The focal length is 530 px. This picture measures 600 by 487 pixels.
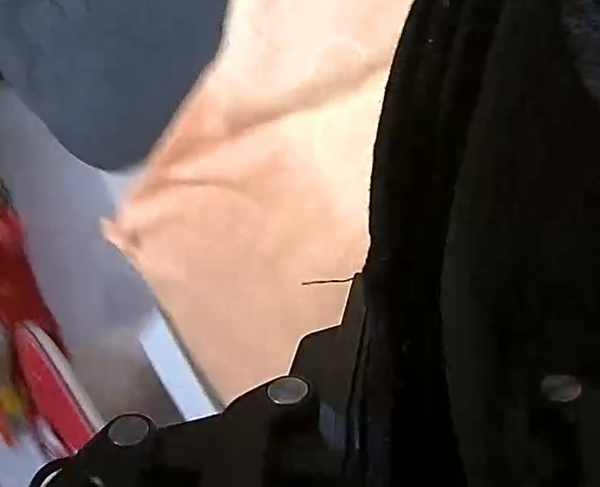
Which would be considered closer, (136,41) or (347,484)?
(347,484)

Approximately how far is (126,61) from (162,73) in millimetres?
51

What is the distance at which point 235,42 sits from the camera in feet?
0.930

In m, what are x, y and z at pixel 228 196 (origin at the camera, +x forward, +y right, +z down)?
(0.331, -0.045, -0.028)

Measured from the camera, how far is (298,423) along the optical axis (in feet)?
0.253

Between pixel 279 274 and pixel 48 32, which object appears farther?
pixel 48 32

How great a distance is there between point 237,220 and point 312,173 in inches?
2.89

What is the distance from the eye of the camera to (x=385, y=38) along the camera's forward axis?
0.230m

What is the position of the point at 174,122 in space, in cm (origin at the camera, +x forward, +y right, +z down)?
(34.7, -8.8, -7.8)

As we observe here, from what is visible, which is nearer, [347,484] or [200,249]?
[347,484]

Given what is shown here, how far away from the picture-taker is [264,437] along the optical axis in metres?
0.071

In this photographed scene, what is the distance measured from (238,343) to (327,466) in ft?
0.988

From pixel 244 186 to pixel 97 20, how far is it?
0.223m

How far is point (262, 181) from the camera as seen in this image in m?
0.307

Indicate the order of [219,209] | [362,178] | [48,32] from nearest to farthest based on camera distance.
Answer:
[362,178], [219,209], [48,32]

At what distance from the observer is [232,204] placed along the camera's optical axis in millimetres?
332

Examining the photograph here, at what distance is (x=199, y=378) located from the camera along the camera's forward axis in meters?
0.430

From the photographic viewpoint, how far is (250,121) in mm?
301

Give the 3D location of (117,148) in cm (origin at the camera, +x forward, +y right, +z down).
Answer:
(42.6, -15.8, -7.4)

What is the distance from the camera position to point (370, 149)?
250 mm

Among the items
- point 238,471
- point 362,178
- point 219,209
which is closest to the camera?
point 238,471

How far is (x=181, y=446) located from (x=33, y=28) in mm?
512

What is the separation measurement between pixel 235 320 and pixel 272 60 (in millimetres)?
177
